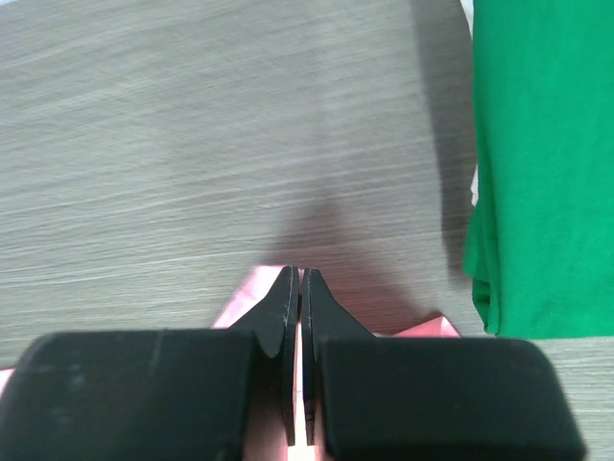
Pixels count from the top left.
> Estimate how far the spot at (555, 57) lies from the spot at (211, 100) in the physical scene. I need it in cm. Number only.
19.3
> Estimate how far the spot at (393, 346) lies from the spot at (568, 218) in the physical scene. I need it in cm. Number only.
16.8
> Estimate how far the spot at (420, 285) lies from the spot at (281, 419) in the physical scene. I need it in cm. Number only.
19.5
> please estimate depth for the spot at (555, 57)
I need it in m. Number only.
0.142
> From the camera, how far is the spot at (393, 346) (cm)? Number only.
3.4
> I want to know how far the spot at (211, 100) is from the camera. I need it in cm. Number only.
24.9
